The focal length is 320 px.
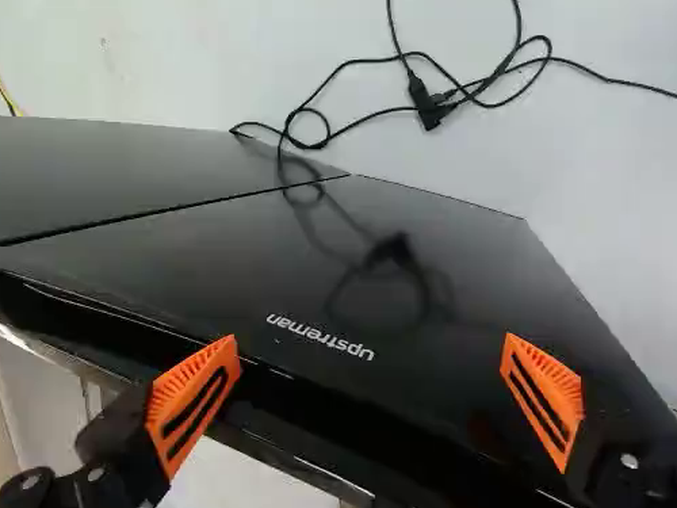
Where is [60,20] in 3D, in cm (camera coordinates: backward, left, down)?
(-116.6, 91.5, -76.8)

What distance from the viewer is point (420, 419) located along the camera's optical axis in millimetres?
146

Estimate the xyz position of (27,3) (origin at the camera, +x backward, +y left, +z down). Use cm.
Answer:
(-119.8, 105.7, -85.4)

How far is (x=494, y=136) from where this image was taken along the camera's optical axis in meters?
0.78

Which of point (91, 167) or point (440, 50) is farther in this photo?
point (440, 50)

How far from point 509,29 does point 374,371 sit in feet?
2.85

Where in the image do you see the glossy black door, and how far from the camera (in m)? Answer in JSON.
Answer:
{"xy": [400, 271], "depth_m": 0.302}

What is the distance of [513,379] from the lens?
0.506 ft

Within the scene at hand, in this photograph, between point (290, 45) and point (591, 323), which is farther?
point (290, 45)

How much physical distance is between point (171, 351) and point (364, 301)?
0.12 meters

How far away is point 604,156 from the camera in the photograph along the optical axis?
2.305 ft

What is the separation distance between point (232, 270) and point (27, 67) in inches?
63.54

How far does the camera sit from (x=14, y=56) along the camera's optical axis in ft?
4.24

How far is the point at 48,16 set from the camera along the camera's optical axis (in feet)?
3.88

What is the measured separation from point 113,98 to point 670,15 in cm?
153.4

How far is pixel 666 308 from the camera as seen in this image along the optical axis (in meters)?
0.72

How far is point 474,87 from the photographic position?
0.77 m

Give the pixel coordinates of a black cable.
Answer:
[494,83]

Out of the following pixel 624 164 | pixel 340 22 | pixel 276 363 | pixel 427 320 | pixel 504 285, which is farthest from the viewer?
pixel 340 22
